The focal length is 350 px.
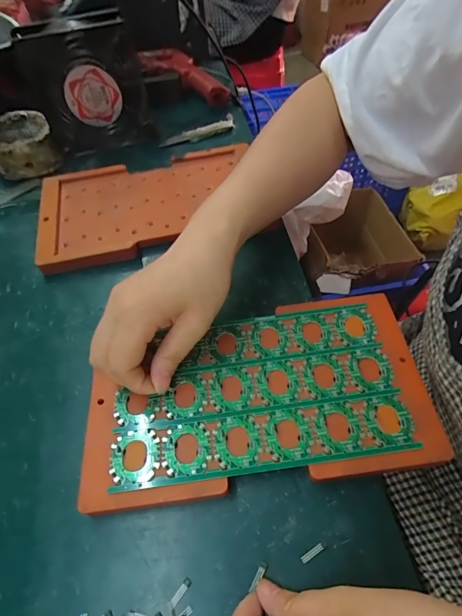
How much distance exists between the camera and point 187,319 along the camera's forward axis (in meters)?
0.239

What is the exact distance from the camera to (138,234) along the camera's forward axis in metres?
0.374

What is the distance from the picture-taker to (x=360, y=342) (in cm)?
26.6

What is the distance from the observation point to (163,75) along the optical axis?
0.540 metres

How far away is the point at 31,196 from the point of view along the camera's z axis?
0.436 metres

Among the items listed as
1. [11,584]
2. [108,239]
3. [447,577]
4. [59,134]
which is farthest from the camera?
[59,134]

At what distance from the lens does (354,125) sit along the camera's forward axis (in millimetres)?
307

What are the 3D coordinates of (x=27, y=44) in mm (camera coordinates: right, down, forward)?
(-198, -253, 394)

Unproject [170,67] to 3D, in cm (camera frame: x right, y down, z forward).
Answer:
(-8.4, -33.7, 56.0)

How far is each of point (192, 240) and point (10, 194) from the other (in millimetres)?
302

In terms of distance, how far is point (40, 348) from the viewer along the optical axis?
0.308m

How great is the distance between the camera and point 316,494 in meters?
0.214

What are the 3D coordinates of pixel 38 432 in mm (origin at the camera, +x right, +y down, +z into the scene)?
(-141, 94, 258)

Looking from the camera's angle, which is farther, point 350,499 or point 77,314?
point 77,314

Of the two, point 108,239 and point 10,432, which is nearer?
point 10,432

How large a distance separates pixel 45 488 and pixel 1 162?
0.376 m

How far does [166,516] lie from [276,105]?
135.3 centimetres

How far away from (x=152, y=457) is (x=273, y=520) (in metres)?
0.088

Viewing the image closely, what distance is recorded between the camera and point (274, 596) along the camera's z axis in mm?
173

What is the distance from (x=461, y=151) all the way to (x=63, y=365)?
13.67 inches

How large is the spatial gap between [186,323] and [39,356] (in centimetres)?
14.7

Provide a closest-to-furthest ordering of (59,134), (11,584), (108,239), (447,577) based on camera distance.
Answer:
(11,584), (447,577), (108,239), (59,134)
